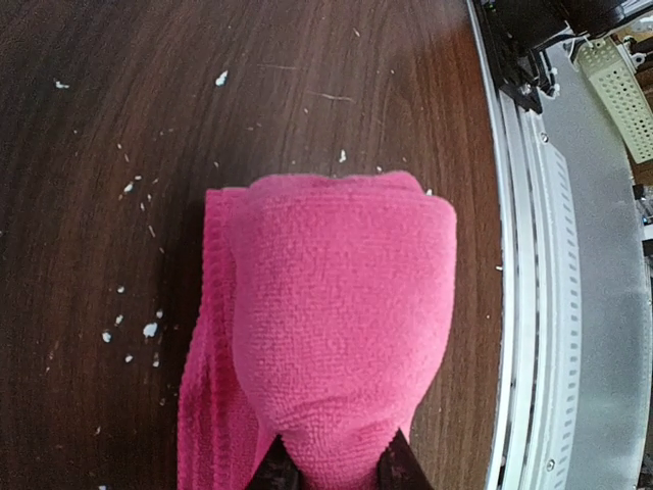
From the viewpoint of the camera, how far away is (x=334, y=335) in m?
0.07

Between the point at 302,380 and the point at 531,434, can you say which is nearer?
the point at 302,380

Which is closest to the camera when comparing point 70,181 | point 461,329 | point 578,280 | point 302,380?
point 302,380

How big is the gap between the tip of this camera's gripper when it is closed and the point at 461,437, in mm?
105

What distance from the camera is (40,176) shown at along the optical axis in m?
0.09

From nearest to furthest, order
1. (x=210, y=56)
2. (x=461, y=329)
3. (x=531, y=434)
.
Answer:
(x=210, y=56) < (x=461, y=329) < (x=531, y=434)

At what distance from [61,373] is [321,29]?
19.8 cm

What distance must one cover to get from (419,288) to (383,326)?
12mm

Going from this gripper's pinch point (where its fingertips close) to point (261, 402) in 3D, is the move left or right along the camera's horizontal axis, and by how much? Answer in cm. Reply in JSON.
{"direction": "left", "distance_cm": 1.8}

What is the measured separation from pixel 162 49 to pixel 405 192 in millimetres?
123

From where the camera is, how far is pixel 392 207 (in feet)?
0.24

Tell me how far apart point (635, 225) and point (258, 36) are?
640mm

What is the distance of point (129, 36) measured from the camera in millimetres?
109

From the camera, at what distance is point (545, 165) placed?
25.6cm

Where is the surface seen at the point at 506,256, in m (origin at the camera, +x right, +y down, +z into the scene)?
(0.110, 0.001, 0.202)

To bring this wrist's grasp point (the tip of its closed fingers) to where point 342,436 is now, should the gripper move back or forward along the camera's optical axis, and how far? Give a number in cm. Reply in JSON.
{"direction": "back", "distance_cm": 2.5}

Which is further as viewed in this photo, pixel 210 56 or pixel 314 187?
pixel 210 56

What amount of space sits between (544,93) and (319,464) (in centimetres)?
39.9

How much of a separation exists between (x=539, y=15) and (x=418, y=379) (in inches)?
13.06

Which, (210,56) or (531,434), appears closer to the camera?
(210,56)

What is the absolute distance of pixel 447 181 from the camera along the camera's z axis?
184 mm

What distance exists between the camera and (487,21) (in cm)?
25.7

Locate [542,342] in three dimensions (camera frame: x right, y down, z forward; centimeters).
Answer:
(14.7, 6.2, 20.9)

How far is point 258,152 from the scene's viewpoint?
0.429 feet

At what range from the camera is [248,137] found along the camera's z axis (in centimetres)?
13.0

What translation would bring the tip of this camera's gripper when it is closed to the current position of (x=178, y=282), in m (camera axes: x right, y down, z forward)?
(-0.054, -0.044, 0.015)

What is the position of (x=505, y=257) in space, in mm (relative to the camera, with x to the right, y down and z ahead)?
(109, 2, 201)
